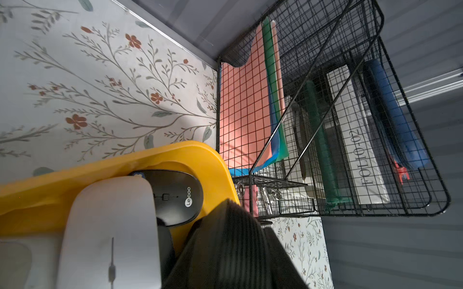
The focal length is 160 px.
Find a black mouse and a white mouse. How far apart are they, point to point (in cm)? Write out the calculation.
Black mouse: at (177, 189), depth ≈ 17.7 cm
White mouse: at (110, 249), depth ≈ 10.7 cm
Difference in the image plane ≈ 2.9 cm
Depth difference = 17.7 - 10.7 = 7.0 cm
Distance = √(difference in the image plane² + depth difference²) = √(2.9² + 7.0²) = 7.6 cm
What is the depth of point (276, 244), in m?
0.078
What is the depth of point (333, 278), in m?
0.527
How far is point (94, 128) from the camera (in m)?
0.165
